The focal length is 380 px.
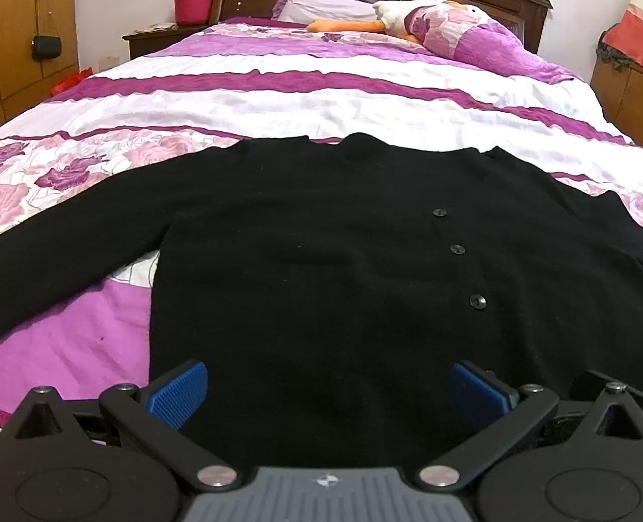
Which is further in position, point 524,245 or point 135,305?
point 524,245

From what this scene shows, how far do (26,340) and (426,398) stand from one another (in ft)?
0.88

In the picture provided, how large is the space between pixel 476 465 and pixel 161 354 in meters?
0.18

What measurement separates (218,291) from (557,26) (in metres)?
2.63

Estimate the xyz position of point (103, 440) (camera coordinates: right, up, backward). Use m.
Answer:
(-0.059, -0.048, -0.081)

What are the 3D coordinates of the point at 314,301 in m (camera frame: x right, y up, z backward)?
(-0.004, -0.025, -0.236)

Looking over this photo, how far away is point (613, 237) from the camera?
329mm

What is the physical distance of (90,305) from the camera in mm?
227

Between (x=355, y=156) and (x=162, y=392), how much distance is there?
344 mm

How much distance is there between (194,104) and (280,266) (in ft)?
1.27

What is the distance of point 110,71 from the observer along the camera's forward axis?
851mm

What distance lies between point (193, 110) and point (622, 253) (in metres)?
0.57

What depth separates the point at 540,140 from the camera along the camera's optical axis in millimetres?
508

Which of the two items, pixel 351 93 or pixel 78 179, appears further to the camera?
pixel 351 93

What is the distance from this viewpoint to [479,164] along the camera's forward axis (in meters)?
0.41

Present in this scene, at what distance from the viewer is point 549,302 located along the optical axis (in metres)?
0.25

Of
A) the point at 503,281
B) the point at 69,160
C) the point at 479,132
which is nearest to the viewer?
the point at 503,281

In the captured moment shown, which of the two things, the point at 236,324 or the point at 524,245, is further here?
the point at 524,245

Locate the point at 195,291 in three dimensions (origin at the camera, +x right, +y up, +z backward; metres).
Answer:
(-0.080, -0.019, -0.230)

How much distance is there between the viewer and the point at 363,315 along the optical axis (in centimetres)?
23.1

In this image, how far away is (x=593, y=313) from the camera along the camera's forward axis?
0.25 metres

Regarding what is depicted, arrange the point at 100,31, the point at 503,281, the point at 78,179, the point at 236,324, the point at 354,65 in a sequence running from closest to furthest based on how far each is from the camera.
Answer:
the point at 236,324 < the point at 503,281 < the point at 78,179 < the point at 354,65 < the point at 100,31

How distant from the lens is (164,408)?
98mm
